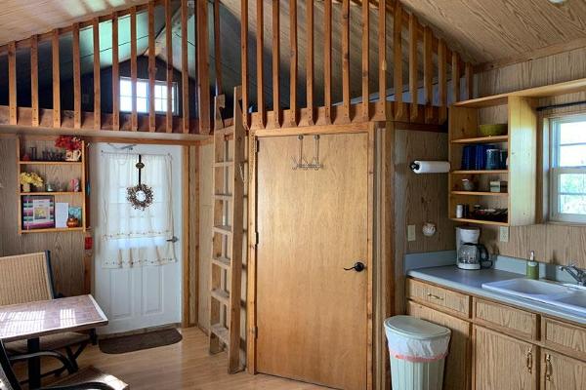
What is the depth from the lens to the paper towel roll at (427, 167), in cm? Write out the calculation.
Edge pixels: (409, 167), (450, 167)
True size across the view: about 28.8 cm
Size in the image = 450 - 409 = 41 px
Focal length: about 440 px
Distance from the camera = focal length * true size / size in the image = 440 * 28.8 / 41 = 309.1 cm
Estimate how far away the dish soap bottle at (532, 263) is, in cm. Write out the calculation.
Edge pixels: (532, 250), (532, 279)
True size across the view: about 19.0 cm
Size in the image = 279 - 250 = 29 px
Distance from the camera = focal length * true size / size in the image = 440 * 19.0 / 29 = 288.3 cm
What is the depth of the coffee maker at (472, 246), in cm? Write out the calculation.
Edge pixels: (474, 227), (474, 269)
True size across the view: about 31.9 cm
Size in the image = 269 - 227 = 42 px
Distance from the camera = focal length * true size / size in the image = 440 * 31.9 / 42 = 334.2 cm
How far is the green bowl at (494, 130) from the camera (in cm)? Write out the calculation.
Edge pixels: (479, 130), (507, 129)
True size across the view: about 19.5 cm
Size in the image = sqrt((507 - 479)^2 + (130 - 129)^2) = 28 px
Distance from the camera = focal length * true size / size in the image = 440 * 19.5 / 28 = 306.4 cm
